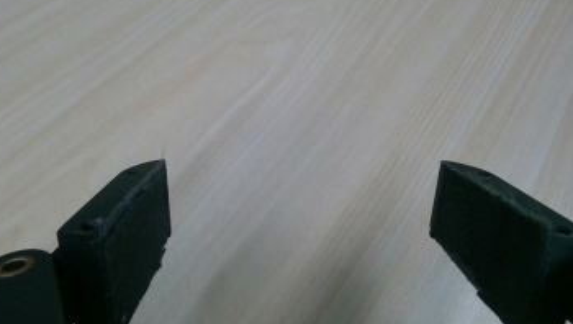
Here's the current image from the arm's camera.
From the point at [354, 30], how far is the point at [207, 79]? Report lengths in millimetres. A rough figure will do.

82 millimeters

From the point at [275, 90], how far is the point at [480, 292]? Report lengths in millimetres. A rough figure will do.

117 millimeters

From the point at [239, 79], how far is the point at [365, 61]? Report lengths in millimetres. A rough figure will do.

63 millimeters

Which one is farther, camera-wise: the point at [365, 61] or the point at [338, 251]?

the point at [365, 61]

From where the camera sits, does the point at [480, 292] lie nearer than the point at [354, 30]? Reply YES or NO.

YES

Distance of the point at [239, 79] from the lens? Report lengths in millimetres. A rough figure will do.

171 millimeters

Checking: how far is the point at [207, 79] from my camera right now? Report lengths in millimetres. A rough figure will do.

171 millimeters

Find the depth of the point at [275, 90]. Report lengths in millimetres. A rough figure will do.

168 millimeters

